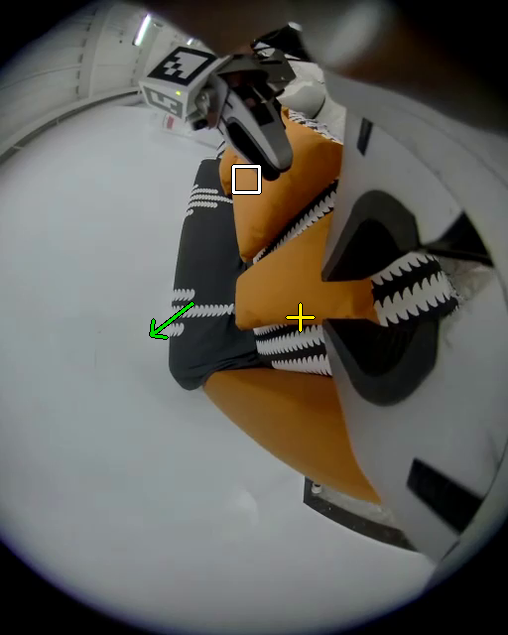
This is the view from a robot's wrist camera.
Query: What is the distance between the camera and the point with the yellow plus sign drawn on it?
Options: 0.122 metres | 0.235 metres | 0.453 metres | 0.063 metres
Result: 0.235 metres
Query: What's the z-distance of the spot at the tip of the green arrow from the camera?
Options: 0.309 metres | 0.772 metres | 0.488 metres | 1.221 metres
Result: 0.488 metres
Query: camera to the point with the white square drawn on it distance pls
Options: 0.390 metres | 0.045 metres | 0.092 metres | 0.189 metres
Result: 0.390 metres
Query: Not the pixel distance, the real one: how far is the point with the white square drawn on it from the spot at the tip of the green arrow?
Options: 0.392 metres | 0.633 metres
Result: 0.633 metres
